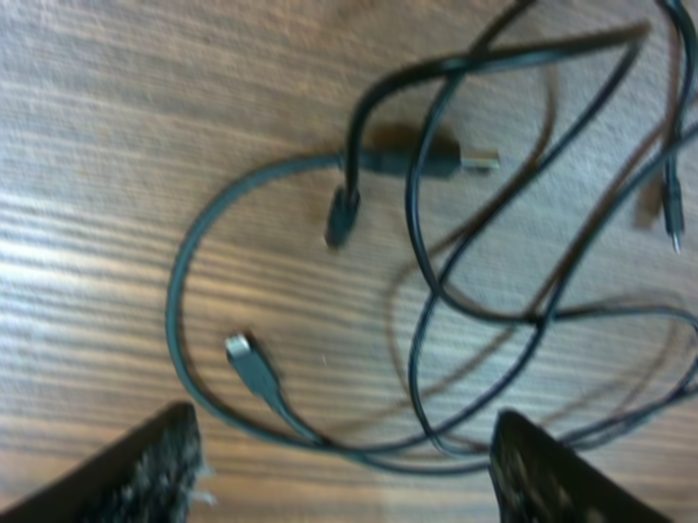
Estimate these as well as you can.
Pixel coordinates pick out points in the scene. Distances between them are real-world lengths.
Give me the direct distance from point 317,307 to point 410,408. roughly 7.6 centimeters
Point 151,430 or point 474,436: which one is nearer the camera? point 151,430
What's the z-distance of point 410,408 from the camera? roughly 21.8 centimeters
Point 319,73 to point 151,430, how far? roughly 10.5 centimeters
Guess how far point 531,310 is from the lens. roughly 20.3 centimeters
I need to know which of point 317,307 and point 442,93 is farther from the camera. point 317,307
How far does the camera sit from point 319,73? roughly 13.7 centimeters
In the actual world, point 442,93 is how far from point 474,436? roughly 17.3 centimeters
